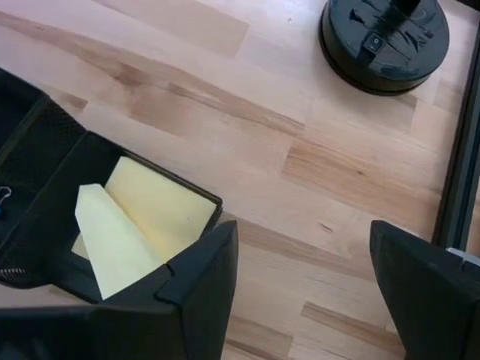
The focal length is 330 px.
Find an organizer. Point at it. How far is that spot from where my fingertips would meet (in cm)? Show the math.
Where the fingertips would meet: at (312, 234), depth ~ 10.9 cm
Organizer: at (30, 149), depth ~ 17.4 cm
Forward = object depth - fingertip depth = 17.4 - 10.9 = 6.5 cm
Right of the fingertips ~ -14.5 cm
Down from the fingertips ~ -3.4 cm
Distance = sqrt(forward**2 + right**2 + down**2) = sqrt(6.5**2 + (-14.5)**2 + (-3.4)**2) = 16.2 cm
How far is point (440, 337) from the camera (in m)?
0.070
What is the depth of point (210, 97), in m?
0.290
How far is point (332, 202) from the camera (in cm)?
28.9
